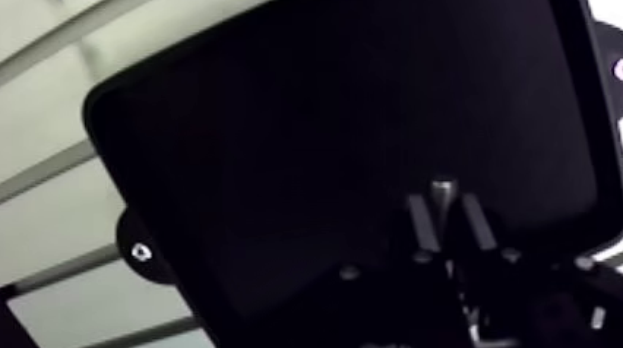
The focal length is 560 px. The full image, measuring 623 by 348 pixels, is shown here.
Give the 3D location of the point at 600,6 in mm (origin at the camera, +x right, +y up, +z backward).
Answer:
(118, 69, -201)

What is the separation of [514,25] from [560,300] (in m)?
0.12

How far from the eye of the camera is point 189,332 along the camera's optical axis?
0.27m

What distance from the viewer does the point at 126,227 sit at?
9.38 inches

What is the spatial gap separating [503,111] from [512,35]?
0.03 meters

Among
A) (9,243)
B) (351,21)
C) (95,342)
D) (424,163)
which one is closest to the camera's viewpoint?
(351,21)

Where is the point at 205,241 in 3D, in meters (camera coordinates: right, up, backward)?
(-0.045, -0.029, -0.234)

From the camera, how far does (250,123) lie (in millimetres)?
213

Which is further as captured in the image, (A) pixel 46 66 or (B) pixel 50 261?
(B) pixel 50 261

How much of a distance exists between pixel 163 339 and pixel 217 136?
4.92 inches

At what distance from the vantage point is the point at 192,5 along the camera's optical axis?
0.21m

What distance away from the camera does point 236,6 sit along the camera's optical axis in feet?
0.69

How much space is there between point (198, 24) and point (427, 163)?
106mm

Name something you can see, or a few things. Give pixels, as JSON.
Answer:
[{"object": "bolt", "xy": [442, 189]}]

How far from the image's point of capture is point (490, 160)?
0.22 metres

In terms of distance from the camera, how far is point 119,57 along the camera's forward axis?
21.9cm

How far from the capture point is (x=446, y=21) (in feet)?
0.64

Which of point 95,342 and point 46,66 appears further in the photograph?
point 95,342
